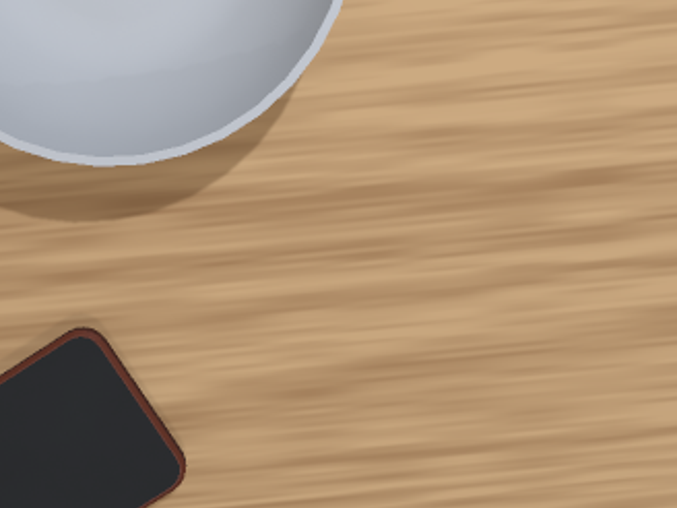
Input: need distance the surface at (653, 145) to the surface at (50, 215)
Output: I'd say 21.3 centimeters.
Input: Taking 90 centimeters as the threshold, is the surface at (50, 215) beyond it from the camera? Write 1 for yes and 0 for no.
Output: 0
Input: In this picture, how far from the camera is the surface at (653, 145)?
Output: Around 46.4 centimeters.
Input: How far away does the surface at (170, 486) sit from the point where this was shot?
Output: I'd estimate 46.4 centimeters.
